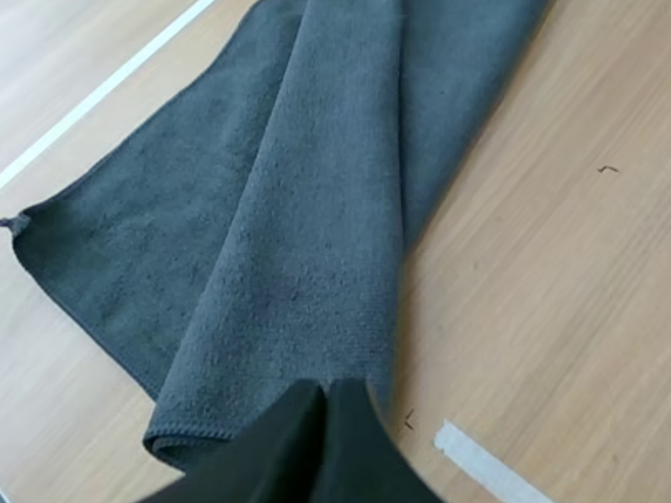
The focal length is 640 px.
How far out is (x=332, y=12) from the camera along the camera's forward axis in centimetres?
38.2

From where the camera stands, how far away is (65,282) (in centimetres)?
36.5

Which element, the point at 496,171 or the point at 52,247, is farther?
the point at 52,247

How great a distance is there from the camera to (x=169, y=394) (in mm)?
263

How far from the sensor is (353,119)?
13.36 inches

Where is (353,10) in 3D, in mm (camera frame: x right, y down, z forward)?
(11, -143, 377)

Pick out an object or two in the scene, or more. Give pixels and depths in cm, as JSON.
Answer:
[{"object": "towel", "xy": [317, 161], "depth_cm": 33.2}]

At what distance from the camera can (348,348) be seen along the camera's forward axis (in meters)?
0.271

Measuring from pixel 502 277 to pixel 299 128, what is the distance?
5.32 inches

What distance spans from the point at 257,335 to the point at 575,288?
142mm

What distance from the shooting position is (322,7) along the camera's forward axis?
38.6 centimetres

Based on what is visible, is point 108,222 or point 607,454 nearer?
point 607,454

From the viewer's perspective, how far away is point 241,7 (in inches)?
17.90

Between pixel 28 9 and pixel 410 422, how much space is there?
462mm

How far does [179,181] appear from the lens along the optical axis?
0.377m

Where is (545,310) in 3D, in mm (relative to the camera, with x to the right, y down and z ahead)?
(94, 26, 281)

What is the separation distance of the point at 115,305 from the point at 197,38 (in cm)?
20.3

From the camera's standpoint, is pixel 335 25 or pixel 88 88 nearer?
pixel 335 25
